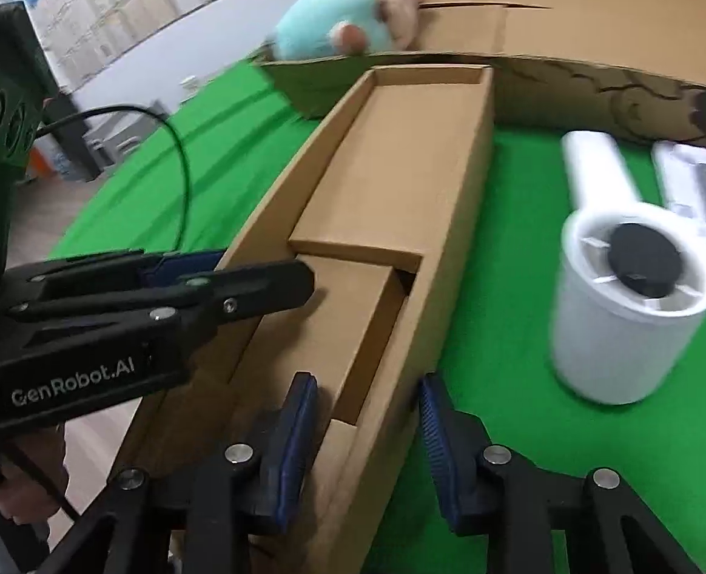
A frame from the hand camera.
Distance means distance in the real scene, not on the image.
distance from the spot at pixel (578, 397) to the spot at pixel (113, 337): 16.4 centimetres
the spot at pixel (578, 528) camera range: 5.8 centimetres
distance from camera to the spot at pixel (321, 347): 13.4 centimetres
